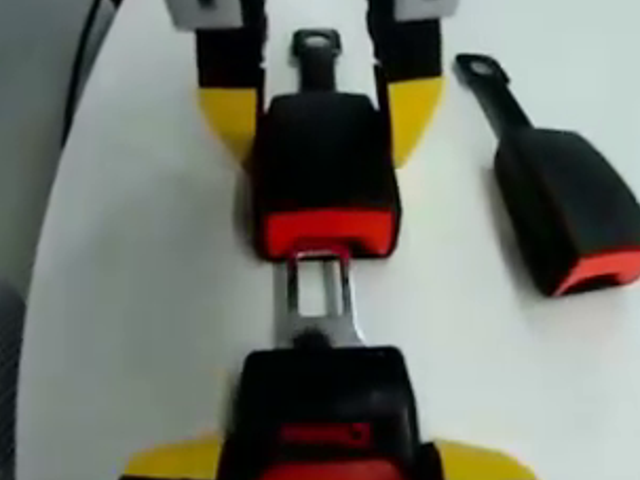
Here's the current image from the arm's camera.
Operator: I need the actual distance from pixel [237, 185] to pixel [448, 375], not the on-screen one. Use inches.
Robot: 4.4
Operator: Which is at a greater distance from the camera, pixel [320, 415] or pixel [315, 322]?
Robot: pixel [315, 322]
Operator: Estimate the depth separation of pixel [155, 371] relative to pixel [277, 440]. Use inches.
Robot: 1.3
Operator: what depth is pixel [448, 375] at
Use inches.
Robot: 5.5
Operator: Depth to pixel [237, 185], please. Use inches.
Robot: 7.2
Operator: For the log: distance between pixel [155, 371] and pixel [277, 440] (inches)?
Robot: 2.2
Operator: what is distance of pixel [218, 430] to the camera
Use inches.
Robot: 5.0
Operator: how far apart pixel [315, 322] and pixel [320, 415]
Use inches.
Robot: 1.5
